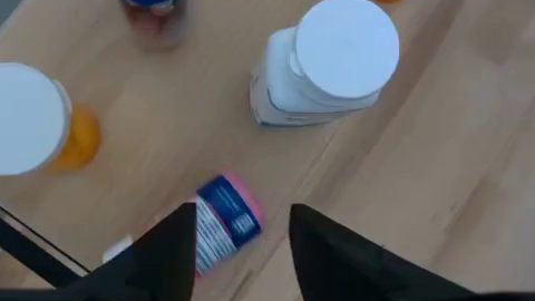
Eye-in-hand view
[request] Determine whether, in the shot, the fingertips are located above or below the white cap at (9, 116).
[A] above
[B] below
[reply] B
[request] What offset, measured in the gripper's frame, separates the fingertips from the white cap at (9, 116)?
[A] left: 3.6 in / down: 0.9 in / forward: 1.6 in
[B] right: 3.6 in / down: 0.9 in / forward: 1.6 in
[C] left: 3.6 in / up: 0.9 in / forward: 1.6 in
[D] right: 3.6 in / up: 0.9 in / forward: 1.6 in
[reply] C
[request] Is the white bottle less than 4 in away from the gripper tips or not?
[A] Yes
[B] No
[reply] A
